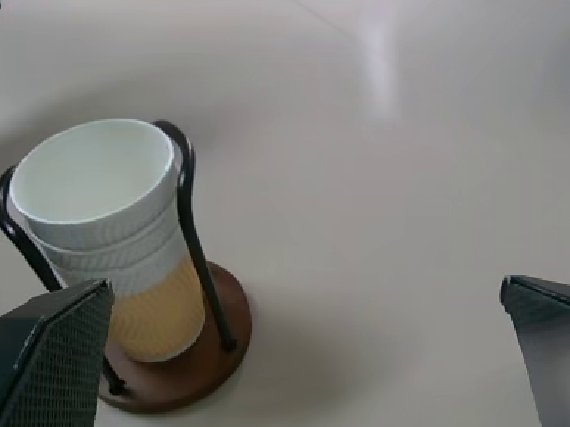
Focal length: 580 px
**Question:** From this vantage point, how far off is pixel column 40, row 343?
**Answer:** 70 millimetres

**Question:** What is the depth separation between pixel column 2, row 405 and pixel column 327, row 286, the farther of the two?
**Answer:** 279 millimetres

**Question:** I need to know which of pixel column 137, row 283 and pixel column 122, row 410 is farther from the camera.
**Answer:** pixel column 122, row 410

